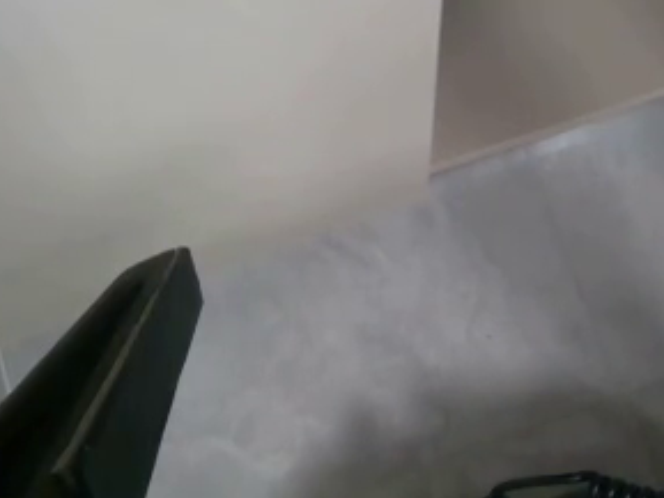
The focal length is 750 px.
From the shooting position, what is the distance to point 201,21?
0.294m

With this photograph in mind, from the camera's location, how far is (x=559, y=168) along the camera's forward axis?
0.721 metres

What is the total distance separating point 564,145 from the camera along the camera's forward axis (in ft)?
2.382

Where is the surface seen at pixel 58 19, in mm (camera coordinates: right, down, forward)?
(-89, -76, 266)

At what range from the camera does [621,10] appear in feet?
2.003

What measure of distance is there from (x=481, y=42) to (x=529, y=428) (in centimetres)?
34.5

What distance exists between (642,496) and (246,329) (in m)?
0.399

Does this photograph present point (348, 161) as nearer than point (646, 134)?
Yes

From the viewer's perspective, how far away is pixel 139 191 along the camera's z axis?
1.406 ft

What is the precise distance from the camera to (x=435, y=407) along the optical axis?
26.98 inches

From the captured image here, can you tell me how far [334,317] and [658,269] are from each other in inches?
12.39

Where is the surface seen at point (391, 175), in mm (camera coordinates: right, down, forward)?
(45, -54, 553)

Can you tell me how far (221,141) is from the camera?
0.403 m

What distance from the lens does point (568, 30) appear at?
0.611 meters

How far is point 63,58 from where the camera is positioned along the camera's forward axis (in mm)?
288

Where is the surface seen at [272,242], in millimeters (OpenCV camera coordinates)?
(-46, -5, 608)

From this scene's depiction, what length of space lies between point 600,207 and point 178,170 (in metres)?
0.449

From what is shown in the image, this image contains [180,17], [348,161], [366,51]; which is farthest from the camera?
[348,161]

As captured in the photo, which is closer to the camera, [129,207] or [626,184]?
[129,207]

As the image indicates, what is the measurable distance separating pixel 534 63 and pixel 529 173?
14.0cm

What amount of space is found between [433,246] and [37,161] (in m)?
0.430

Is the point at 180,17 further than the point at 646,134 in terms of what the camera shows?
No

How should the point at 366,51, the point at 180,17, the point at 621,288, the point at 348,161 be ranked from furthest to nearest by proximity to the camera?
the point at 621,288
the point at 348,161
the point at 366,51
the point at 180,17
